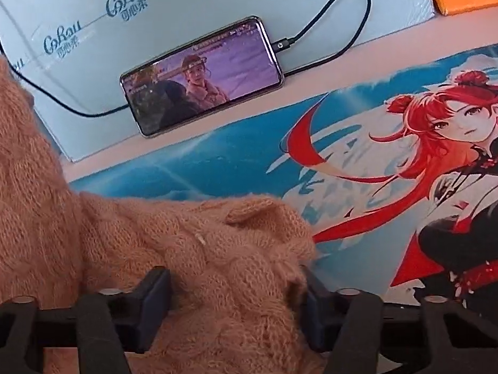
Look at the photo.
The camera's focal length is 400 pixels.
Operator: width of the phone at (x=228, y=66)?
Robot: 7.3 centimeters, roughly.
